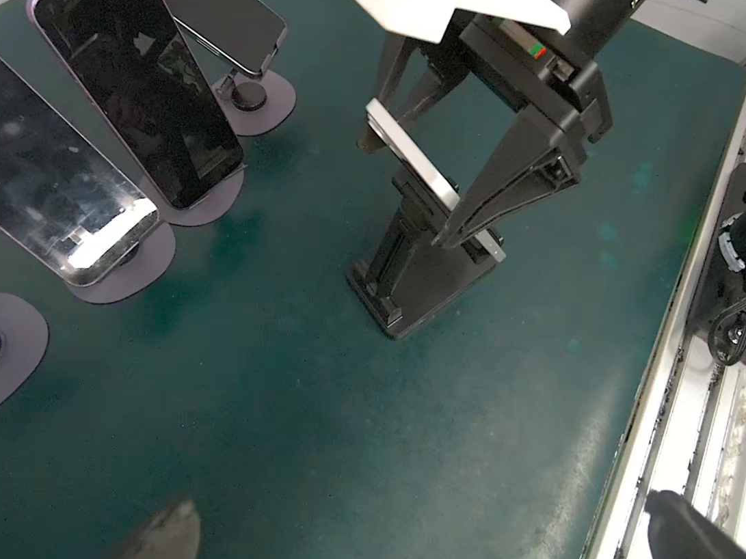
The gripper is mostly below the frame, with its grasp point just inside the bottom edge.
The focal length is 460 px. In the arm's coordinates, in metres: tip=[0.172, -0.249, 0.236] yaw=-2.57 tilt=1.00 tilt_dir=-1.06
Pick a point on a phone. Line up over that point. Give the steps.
Phone: pixel (102, 17)
Spot straight below the gripper: (384, 541)
Gap right in the picture: about -0.177 m
Gap up in the picture: about 0.250 m
Picture right, in the arm's axes = (cos(yaw), sin(yaw)) = (cos(-2.57), sin(-2.57)) = (-0.841, -0.541)
Picture up, in the arm's axes = (-sin(yaw), cos(yaw)) = (0.541, -0.841)
Move = gap right * picture right + gap up * picture up = -0.177 * (-0.841, -0.541) + 0.250 * (0.541, -0.841) = (0.284, -0.114) m
Target = tip + move = (0.172, -0.249) + (0.284, -0.114) = (0.456, -0.363) m
Distance to move = sqrt(0.284^2 + (-0.114)^2) = 0.306 m
Already lined up (within 0.02 m)? 0.306 >= 0.02, so no
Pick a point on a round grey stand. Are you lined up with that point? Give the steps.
Round grey stand: pixel (135, 273)
Spot straight below the gripper: (384, 541)
Gap right in the picture: about -0.199 m
Gap up in the picture: about 0.172 m
Picture right, in the arm's axes = (cos(yaw), sin(yaw)) = (cos(-2.57), sin(-2.57)) = (-0.841, -0.541)
Picture up, in the arm's axes = (-sin(yaw), cos(yaw)) = (0.541, -0.841)
Move = gap right * picture right + gap up * picture up = -0.199 * (-0.841, -0.541) + 0.172 * (0.541, -0.841) = (0.260, -0.037) m
Target = tip + move = (0.172, -0.249) + (0.260, -0.037) = (0.432, -0.286) m
Distance to move = sqrt(0.260^2 + (-0.037)^2) = 0.263 m
Lined up (within 0.02 m)? 0.263 >= 0.02, so no
